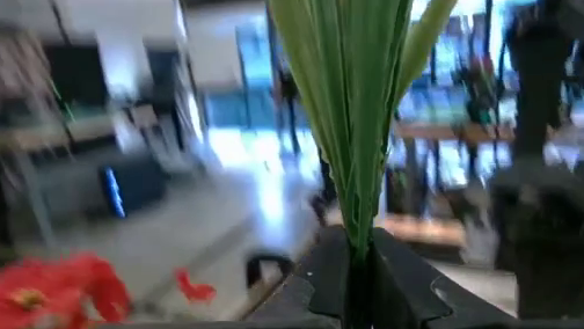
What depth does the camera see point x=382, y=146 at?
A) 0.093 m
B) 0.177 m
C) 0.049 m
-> A
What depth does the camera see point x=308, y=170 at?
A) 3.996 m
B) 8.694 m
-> A
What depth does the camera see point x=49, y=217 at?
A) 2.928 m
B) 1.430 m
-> A
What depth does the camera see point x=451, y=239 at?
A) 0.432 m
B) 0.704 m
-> B
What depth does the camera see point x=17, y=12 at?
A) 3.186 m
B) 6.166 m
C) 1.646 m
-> A
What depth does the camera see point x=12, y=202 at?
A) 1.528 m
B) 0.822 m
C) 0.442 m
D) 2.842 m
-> D
